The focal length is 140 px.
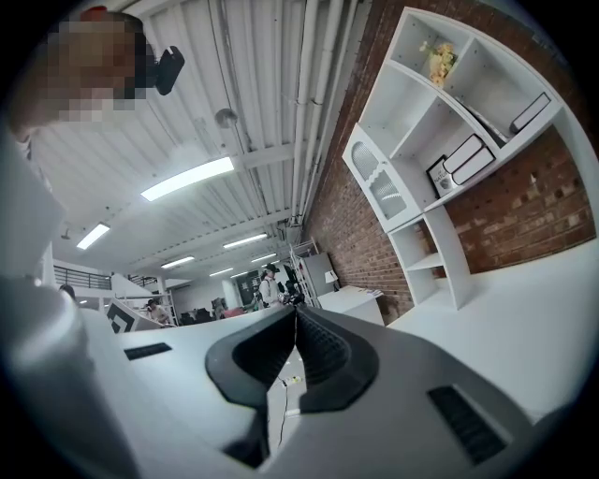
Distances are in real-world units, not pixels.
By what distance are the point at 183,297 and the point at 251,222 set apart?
3957mm

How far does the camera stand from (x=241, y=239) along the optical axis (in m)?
3.52

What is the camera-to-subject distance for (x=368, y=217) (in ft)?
4.62

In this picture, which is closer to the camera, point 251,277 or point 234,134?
point 234,134

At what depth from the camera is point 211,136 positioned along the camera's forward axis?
126.7 cm

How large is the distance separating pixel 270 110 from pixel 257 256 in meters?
3.93

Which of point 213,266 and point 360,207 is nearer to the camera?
point 360,207

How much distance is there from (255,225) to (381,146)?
3289mm

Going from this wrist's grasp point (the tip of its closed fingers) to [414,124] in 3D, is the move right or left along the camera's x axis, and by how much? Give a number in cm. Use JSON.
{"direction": "right", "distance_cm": 49.5}

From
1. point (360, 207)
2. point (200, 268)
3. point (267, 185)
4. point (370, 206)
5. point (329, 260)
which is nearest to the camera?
point (370, 206)

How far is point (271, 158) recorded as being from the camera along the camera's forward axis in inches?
69.82

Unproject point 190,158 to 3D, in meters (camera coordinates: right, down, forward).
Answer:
(-1.423, -1.012, 1.399)

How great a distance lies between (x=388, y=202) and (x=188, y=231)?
3.86 meters

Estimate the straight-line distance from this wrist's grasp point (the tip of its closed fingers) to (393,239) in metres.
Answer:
0.89

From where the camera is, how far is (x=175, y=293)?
4003mm

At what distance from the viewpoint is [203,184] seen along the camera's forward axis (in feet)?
6.22

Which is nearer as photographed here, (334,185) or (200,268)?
(334,185)

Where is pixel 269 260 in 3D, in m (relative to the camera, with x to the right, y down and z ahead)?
(-1.045, 0.772, 4.510)

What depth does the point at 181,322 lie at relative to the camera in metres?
3.13

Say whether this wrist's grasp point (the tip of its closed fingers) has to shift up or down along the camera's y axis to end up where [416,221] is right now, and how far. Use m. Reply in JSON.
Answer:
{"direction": "up", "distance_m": 0.133}

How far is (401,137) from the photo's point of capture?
0.66 m

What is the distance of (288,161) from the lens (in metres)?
2.14

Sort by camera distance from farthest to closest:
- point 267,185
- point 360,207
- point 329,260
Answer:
point 329,260, point 267,185, point 360,207

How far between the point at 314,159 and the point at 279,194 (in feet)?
4.28

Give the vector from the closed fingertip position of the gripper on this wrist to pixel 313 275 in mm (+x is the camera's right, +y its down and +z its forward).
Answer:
(242, 700, 2582)

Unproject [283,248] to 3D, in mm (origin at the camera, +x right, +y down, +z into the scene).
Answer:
(-580, 370, 4526)

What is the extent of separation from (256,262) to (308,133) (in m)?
3.93
